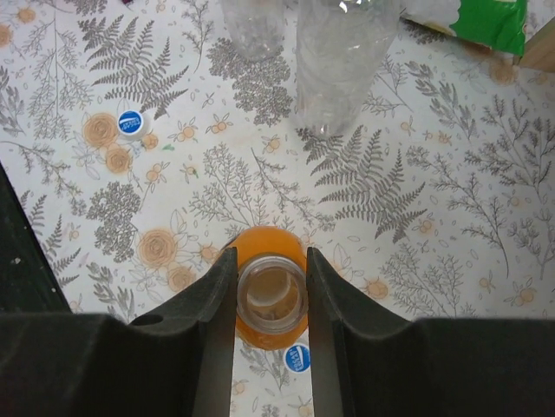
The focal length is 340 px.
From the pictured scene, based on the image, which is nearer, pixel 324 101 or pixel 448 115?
pixel 324 101

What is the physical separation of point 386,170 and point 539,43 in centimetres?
19.0

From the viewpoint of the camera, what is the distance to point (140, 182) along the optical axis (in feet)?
1.193

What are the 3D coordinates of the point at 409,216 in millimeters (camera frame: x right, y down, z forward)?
(135, 5, 348)

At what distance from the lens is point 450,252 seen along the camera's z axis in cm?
34.1

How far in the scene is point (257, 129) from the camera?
14.42 inches

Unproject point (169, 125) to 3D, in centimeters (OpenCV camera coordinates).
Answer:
(-11.8, -9.5, 37.1)

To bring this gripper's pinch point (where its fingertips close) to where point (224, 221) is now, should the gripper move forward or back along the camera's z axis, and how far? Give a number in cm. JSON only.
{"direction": "forward", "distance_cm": 20.5}

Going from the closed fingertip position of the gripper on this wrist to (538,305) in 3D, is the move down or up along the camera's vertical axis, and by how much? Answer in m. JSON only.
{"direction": "down", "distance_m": 0.072}

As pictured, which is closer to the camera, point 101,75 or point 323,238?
point 323,238

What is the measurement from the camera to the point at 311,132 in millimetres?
351

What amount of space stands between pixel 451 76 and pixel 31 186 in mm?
472

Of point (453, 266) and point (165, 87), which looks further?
point (165, 87)

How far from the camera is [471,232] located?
343mm

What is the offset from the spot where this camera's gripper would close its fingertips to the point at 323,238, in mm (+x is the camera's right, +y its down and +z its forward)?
(47, 7, 199)

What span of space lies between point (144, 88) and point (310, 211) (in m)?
0.230

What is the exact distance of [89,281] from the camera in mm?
351

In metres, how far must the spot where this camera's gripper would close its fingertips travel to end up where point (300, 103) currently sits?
0.209

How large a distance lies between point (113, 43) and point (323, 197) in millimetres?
298

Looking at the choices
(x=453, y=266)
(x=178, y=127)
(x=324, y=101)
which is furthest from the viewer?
(x=178, y=127)

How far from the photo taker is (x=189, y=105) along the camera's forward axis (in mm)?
373

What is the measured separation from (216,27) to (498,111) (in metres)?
0.323

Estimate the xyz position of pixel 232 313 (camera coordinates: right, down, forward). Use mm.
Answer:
(-11, 24, 80)

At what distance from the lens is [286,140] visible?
0.363 m

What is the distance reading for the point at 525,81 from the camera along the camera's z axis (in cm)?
36.2

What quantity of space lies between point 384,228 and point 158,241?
23.4 centimetres

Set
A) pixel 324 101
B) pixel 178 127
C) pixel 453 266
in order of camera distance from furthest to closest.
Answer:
pixel 178 127 → pixel 453 266 → pixel 324 101
